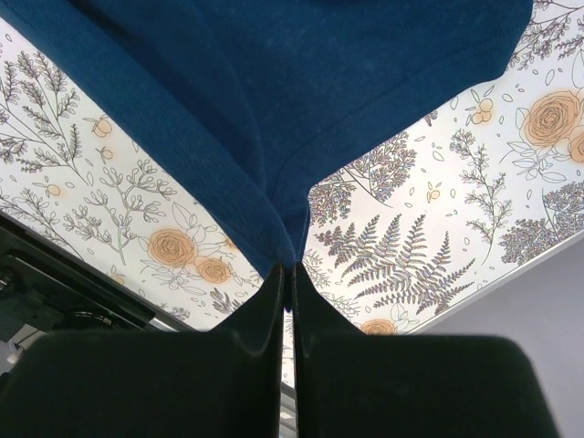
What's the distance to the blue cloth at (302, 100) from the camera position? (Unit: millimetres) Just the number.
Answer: 234
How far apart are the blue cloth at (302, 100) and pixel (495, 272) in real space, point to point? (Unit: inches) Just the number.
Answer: 9.3
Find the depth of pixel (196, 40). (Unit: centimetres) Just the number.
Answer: 20.8
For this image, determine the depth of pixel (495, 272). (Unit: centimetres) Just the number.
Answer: 32.6
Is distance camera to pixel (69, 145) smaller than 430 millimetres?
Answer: yes
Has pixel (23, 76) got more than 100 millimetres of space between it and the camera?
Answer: yes
